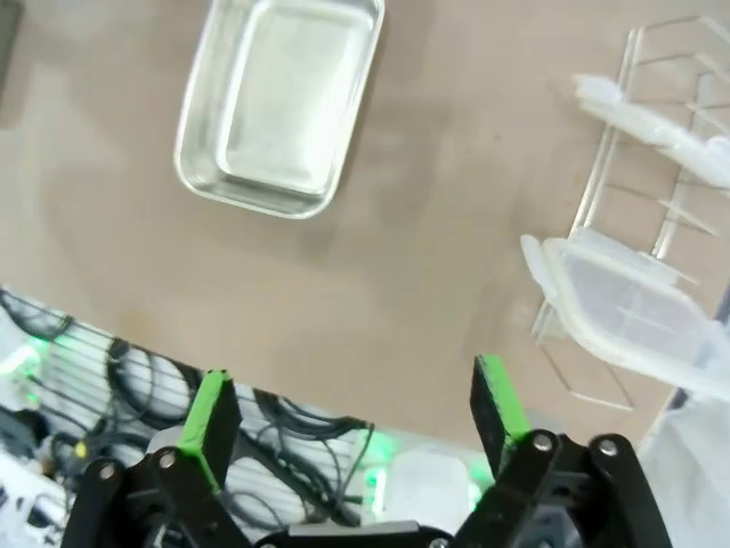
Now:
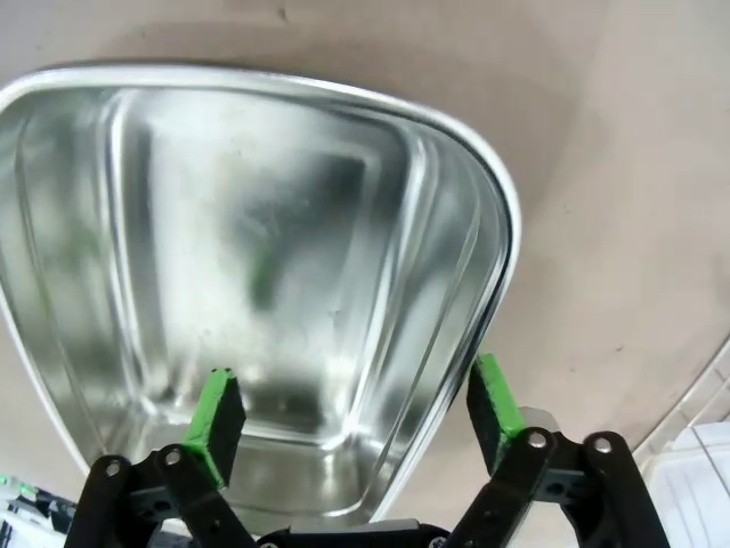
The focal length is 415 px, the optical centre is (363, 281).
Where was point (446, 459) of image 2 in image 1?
[394, 229]
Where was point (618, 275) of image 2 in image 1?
[477, 84]
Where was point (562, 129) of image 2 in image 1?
[430, 14]
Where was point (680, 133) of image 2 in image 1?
[494, 15]
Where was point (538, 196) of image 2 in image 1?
[422, 41]
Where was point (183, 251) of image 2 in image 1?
[269, 59]
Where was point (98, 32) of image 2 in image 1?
out of view
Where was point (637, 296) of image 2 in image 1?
[495, 100]
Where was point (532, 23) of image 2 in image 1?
out of view
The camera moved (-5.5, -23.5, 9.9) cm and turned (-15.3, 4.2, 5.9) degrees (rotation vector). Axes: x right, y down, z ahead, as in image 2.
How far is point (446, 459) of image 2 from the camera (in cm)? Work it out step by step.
Match in image 1: (394, 229)
Lens distortion: too large to triangulate
Depth by eye ≈ 21.9 cm
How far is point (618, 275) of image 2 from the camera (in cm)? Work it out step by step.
Match in image 1: (477, 84)
Lens distortion: too large to triangulate
Depth by eye ≈ 14.9 cm
